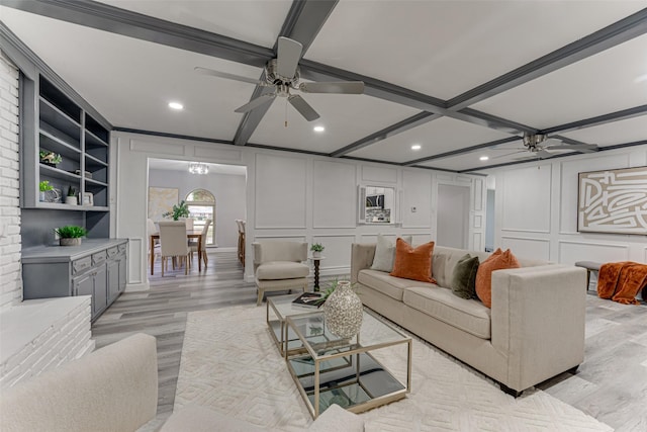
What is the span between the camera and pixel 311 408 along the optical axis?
5.60 ft

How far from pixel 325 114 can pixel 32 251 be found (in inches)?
133

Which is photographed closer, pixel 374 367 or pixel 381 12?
pixel 381 12

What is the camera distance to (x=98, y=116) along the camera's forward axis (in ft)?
11.9

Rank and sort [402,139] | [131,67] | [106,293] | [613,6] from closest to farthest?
[613,6]
[131,67]
[106,293]
[402,139]

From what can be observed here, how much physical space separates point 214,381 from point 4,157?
2.45 meters

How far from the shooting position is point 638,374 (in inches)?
84.6

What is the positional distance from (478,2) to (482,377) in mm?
2558

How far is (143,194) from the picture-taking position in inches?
171

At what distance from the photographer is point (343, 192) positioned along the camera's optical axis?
5965 mm

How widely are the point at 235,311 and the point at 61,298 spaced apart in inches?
64.8

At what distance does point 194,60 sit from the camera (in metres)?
2.31

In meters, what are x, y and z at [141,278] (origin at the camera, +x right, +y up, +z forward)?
(-2.87, -0.98, 4.32)

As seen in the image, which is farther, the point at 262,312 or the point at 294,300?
the point at 262,312

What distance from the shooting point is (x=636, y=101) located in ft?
9.85

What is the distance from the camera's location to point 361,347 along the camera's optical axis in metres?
1.80

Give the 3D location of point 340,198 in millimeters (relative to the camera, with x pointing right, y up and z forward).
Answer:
(360, 371, 5934)

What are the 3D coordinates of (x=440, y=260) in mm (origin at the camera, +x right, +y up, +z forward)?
(1328, -506, 3129)

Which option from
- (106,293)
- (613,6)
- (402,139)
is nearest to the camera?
(613,6)

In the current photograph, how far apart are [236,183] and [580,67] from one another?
27.3 feet

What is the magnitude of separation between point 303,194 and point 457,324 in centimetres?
387

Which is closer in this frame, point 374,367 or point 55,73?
point 374,367

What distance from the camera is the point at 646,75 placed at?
2441 mm
